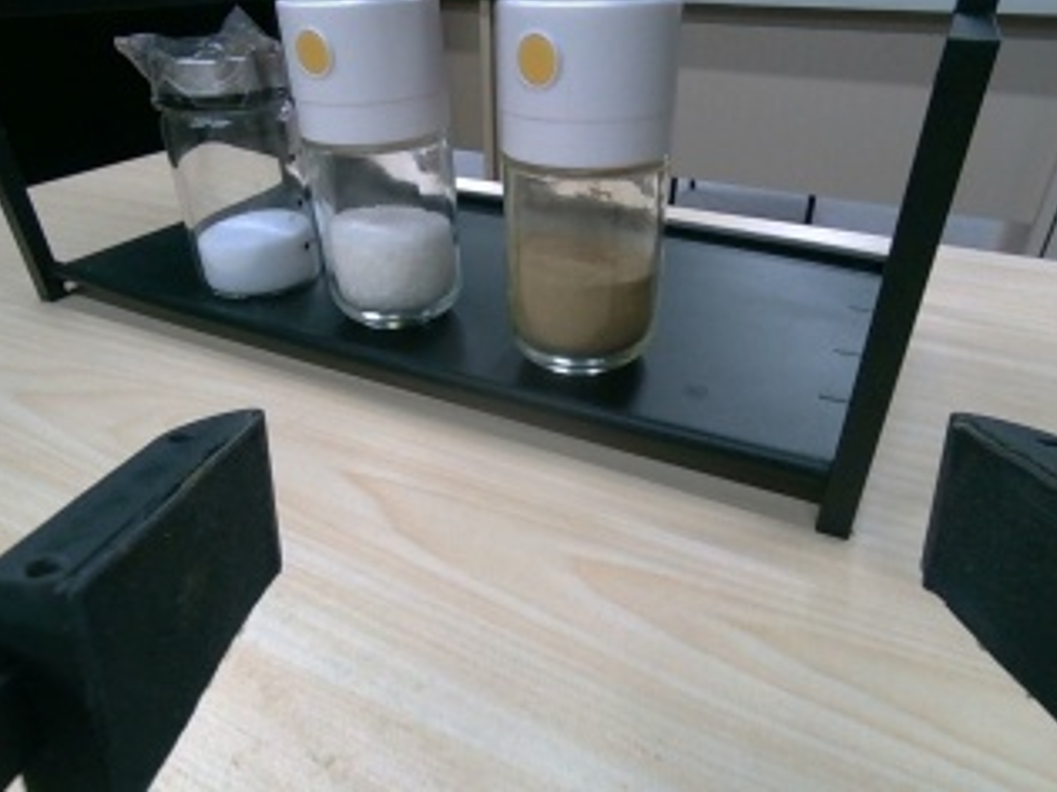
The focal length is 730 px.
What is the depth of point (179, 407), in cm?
28.8
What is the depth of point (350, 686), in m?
0.180
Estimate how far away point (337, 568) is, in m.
0.214
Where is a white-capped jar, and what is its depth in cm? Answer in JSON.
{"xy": [364, 41], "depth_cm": 25.3}
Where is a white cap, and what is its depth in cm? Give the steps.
Pixel: (585, 55)
Opposite edges: (498, 80), (672, 80)
Size in pixels = 672 - 498 = 174 px
Real size ≈ 5.6 cm
Depth = focal length · real size / size in pixels = 730 · 5.6 / 174 = 23.5 cm
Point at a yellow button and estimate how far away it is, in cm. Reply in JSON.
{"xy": [535, 45], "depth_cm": 22.1}
